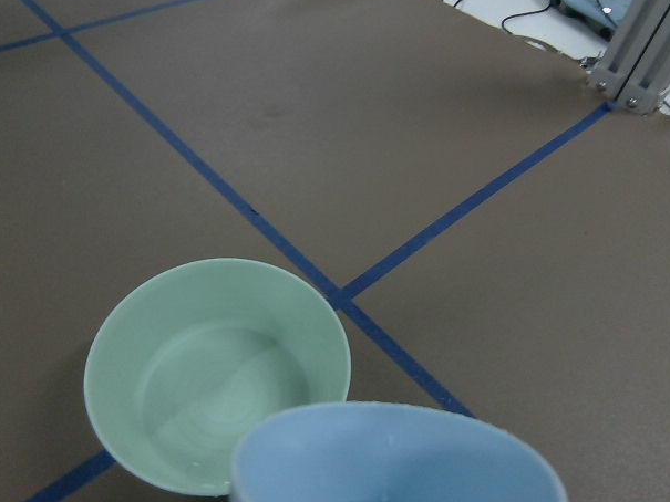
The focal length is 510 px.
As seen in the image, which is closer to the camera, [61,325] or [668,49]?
[61,325]

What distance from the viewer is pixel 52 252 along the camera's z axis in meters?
0.32

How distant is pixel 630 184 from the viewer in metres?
0.43

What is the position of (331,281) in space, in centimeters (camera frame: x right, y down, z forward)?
(-0.2, 2.0, 32.9)

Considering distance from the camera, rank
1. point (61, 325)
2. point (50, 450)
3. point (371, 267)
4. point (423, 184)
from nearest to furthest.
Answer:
point (50, 450), point (61, 325), point (371, 267), point (423, 184)

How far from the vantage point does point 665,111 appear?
0.51 m

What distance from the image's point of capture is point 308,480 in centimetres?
16.0

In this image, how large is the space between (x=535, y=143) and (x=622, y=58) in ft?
0.44

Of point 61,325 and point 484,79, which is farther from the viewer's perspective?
point 484,79

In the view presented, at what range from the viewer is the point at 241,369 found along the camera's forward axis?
27.6 centimetres

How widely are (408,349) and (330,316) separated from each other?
6.8cm

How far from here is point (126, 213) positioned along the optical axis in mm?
347

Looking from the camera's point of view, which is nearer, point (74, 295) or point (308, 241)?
point (74, 295)

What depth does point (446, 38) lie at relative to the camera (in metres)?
0.56

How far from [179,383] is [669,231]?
37.1 centimetres

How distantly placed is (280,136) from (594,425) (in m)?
0.30

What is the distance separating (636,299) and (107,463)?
13.24 inches

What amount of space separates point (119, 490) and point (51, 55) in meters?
0.40

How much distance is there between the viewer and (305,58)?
0.50 m

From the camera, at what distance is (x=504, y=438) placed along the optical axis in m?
0.17

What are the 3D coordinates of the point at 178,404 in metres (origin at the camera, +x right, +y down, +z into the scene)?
(-0.080, 0.078, 0.260)

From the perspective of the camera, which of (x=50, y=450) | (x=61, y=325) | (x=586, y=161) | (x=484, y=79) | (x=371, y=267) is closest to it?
(x=50, y=450)

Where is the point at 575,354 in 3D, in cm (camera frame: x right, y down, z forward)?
(14.7, 6.3, 31.3)
